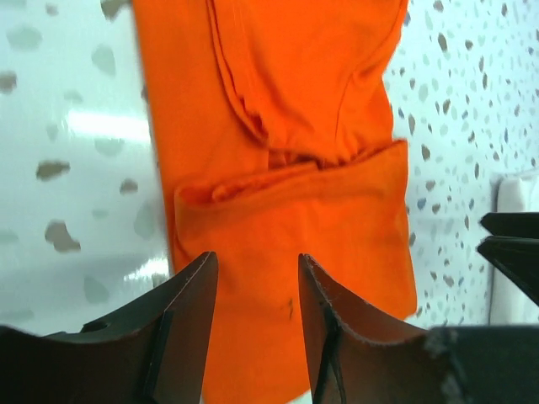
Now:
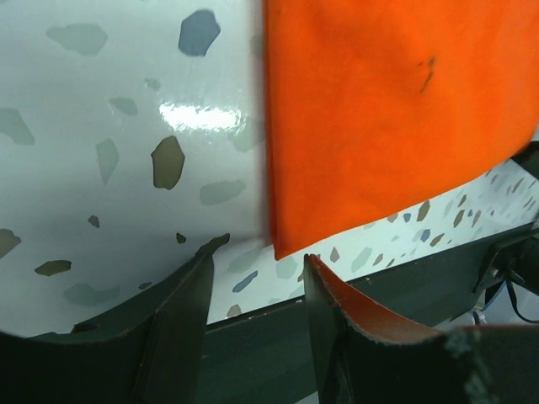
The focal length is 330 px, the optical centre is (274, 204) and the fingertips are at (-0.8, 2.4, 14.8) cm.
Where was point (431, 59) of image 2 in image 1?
[290, 299]
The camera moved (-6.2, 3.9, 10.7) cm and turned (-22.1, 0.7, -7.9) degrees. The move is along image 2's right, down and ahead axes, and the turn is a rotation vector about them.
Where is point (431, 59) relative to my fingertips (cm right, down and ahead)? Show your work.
In image 1: (290, 299)
Lens distortion: small
With the camera's turn undone = (290, 299) rotated by (22.1, -0.7, 7.9) degrees = (281, 170)
Parallax in x = 281 - 431 = -150 px
Pixels from centre = 281 - 274 = 7 px
Depth = (focal length × move right - pixels from centre × move ahead) / parallax = (330 × (-6.2) - 7 × 10.7) / (-150) = (-2046 - 74.9) / (-150) = -2120.9 / (-150) = 14.1 cm
Right of the camera = (x - centre x) × depth / focal length = (431 - 274) × 14.1 / 330 = 6.7 cm
Down from the camera = (y - centre y) × depth / focal length = (59 - 204) × 14.1 / 330 = -6.2 cm
From the fingertips = (right, down, depth) - fingertips = (6.7, -6.2, 14.1) - (-0.8, 2.4, 14.8) = (7.5, -8.6, -0.7) cm
Would closing now pinch that exact spot? no
